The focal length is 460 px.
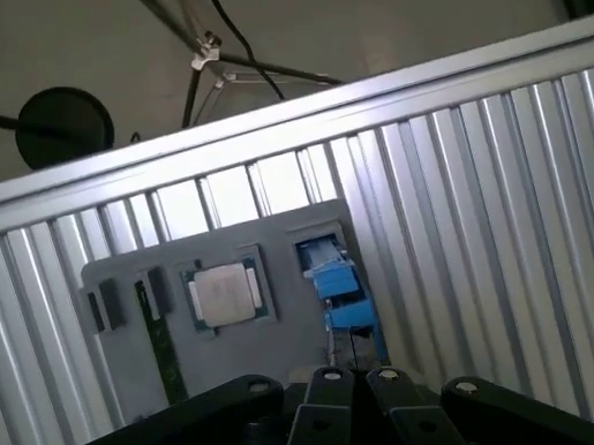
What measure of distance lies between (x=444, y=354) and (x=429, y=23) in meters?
1.007

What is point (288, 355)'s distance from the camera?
34.7 cm

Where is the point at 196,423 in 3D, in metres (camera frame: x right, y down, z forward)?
(-0.019, 0.038, 0.088)

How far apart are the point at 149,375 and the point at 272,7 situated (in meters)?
1.026

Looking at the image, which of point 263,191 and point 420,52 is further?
point 420,52

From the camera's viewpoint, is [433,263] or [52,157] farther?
[52,157]

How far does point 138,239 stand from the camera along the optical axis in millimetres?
350

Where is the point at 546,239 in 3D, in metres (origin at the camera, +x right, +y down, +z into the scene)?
(0.191, 0.013, 0.342)

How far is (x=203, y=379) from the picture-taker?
1.149ft

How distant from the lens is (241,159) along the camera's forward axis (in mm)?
344

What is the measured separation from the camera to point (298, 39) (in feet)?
3.733

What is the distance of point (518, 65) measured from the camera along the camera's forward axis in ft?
1.102

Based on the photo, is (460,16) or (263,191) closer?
(263,191)

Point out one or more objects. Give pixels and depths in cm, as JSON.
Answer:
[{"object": "disk", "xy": [337, 280], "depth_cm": 20.0}]

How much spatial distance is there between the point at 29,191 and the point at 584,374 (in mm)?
449

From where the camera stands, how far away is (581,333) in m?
0.345

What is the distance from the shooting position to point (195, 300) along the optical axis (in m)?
0.335

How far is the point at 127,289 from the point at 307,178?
15.6 cm
